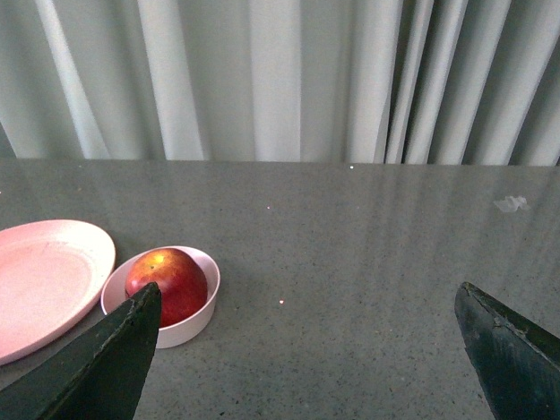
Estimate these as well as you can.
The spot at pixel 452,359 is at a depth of 346 mm.
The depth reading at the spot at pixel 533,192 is 614 mm.
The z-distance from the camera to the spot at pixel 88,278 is 431 mm.
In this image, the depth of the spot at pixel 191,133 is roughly 696 mm.
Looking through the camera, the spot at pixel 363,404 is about 310 mm away.
